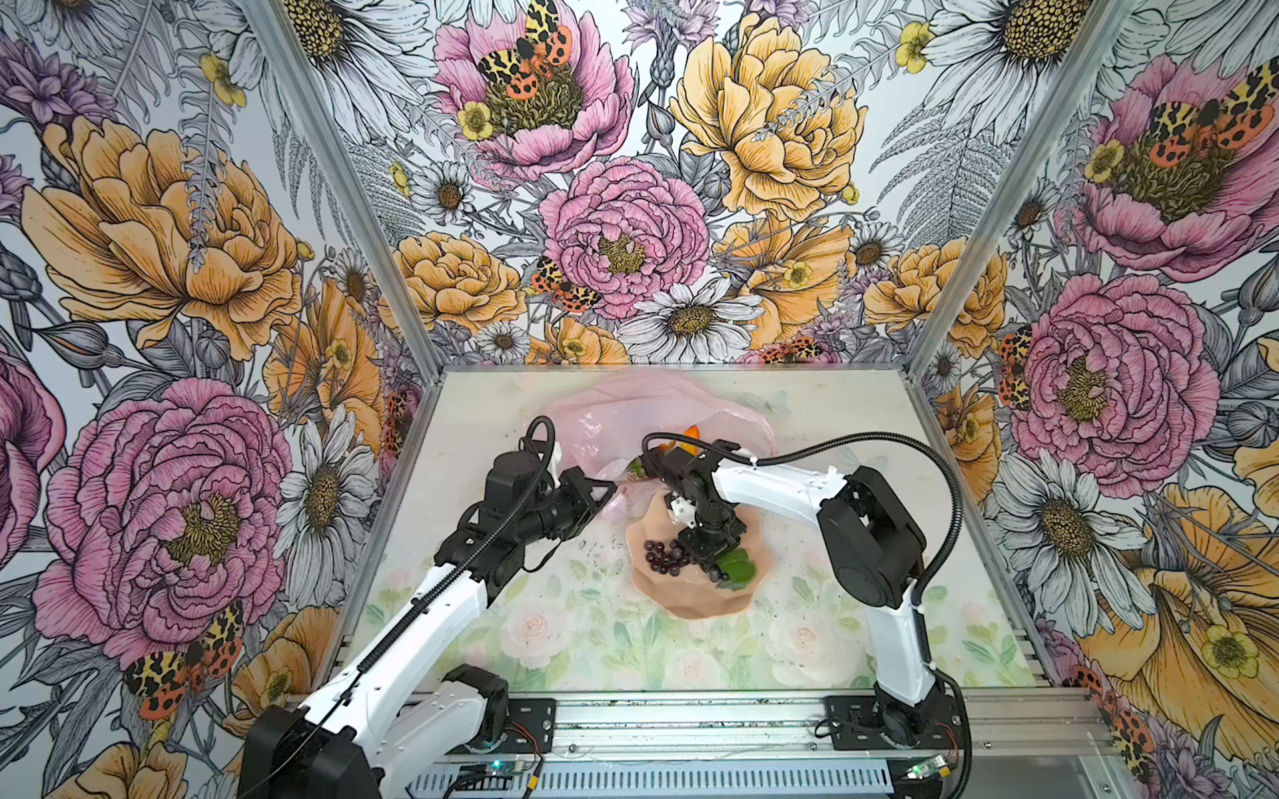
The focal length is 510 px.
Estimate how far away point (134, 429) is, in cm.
55.1
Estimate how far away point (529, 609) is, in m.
0.868
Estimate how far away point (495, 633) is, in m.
0.839
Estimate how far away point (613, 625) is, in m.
0.852
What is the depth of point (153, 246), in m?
0.576
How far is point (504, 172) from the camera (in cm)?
92.7
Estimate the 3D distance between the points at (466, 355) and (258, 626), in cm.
71.1
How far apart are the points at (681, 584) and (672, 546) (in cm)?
6.6
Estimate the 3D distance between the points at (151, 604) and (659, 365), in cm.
98.6
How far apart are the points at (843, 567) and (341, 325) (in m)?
0.924
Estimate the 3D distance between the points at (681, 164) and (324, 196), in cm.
63.2
